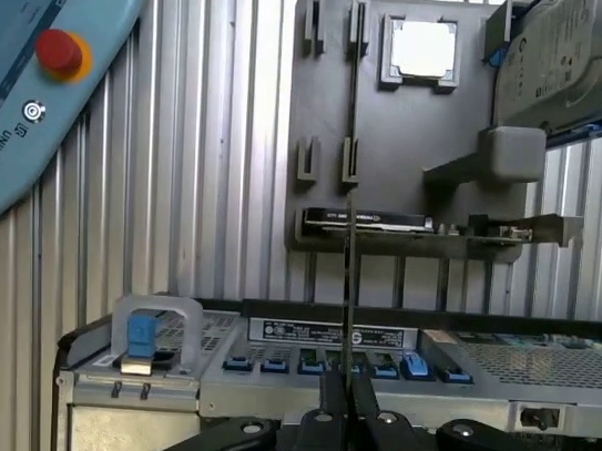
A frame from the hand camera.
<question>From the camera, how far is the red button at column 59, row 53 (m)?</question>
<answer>0.312 m</answer>
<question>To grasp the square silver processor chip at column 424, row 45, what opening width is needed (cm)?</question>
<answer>5.1 cm</answer>
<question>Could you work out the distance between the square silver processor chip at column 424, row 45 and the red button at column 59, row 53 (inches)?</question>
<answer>10.9 in</answer>
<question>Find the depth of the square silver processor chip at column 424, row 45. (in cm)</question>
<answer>35.1 cm</answer>
